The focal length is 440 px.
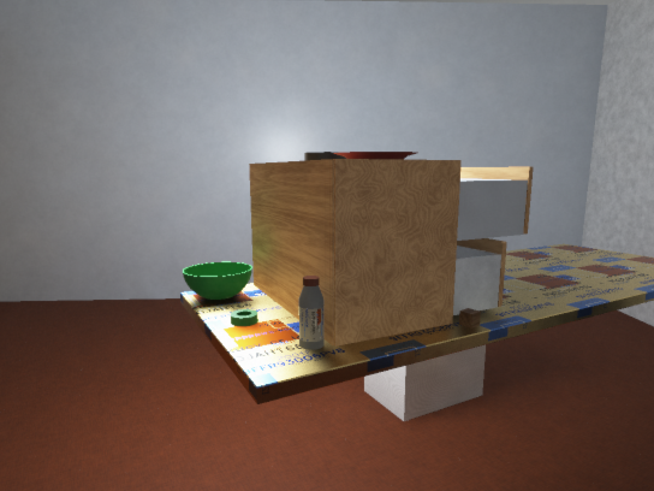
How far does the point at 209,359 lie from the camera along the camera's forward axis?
2716mm

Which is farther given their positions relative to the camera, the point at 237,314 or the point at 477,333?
the point at 237,314

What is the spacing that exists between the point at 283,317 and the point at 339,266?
253mm

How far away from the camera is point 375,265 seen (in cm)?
82.6

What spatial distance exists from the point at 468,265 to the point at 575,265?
30.46 inches

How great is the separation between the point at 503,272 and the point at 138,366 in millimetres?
2315

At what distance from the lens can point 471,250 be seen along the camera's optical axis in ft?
3.48

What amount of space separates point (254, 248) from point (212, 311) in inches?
10.03

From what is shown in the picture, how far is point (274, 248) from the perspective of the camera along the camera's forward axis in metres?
1.07

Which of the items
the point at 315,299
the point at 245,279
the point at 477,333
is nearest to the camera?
the point at 315,299

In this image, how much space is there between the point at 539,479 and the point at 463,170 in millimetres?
1248

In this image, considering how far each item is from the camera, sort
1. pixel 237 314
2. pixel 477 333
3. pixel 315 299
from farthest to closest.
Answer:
pixel 237 314 → pixel 477 333 → pixel 315 299

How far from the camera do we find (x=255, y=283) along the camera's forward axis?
48.86 inches

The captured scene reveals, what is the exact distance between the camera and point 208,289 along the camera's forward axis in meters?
1.07

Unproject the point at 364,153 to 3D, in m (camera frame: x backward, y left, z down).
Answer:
(-0.864, -0.073, -0.178)

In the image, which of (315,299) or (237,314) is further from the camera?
(237,314)

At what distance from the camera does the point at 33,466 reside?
1724 millimetres

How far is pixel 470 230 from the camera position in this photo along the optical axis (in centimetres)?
93.9

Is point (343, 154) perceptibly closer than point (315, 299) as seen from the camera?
No

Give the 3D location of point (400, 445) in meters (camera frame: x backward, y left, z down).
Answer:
(-1.840, -0.311, 0.843)

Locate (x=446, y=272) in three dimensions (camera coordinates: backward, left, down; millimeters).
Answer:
(-905, -245, 56)

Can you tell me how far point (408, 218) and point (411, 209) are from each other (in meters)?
0.02

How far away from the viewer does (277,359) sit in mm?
758
